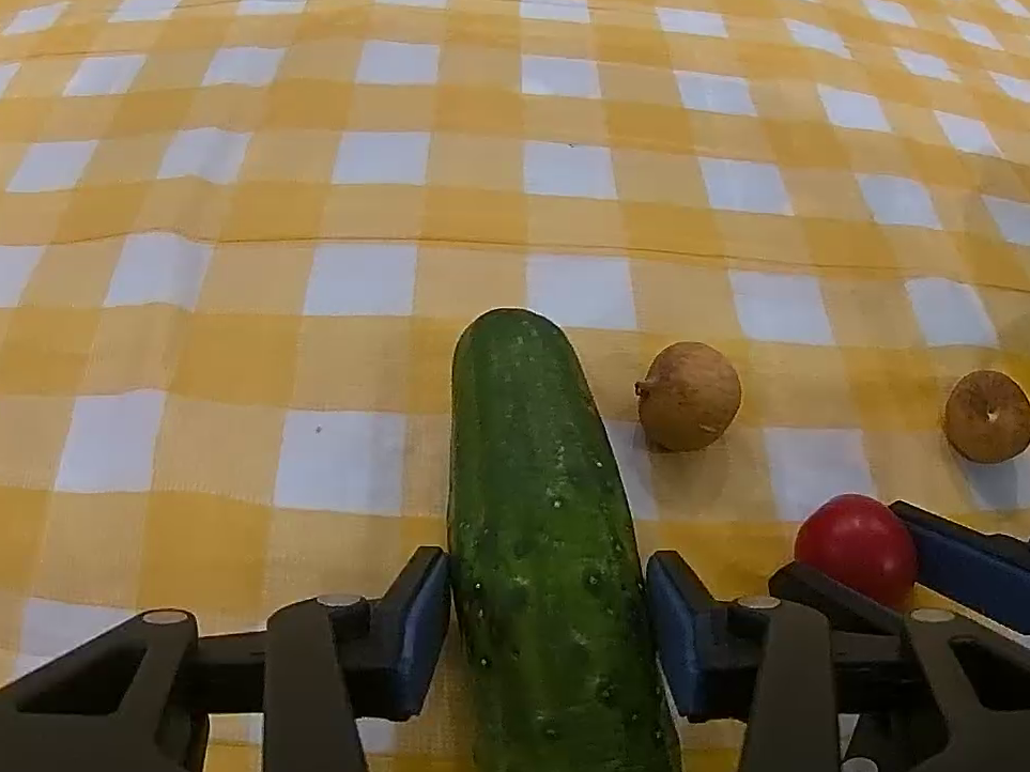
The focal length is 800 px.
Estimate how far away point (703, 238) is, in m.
0.249
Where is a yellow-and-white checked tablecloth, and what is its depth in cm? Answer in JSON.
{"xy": [359, 169], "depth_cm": 24.9}
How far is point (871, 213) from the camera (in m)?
0.270
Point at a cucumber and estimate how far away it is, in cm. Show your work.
Pixel: (541, 554)
Endpoints: (450, 569), (637, 542)
Apparent size = sqrt((637 - 450)^2 + (569 - 542)^2) = 189 px
Real size ≈ 3.6 cm
Depth = focal length * real size / apparent size = 800 * 3.6 / 189 = 15.2 cm
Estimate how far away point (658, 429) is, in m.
0.196
